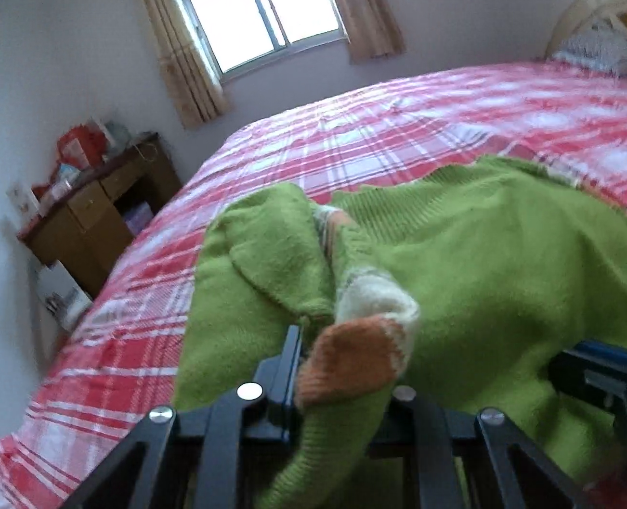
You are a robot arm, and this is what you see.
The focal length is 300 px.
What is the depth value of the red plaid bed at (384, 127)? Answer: Roughly 0.481 meters
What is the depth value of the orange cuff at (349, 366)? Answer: Roughly 0.071 meters
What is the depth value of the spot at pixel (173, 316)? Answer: Roughly 0.225 meters
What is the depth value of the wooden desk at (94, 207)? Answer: Roughly 1.208 meters
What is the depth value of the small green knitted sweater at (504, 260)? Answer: Roughly 0.136 meters
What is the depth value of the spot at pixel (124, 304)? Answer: Roughly 0.272 meters
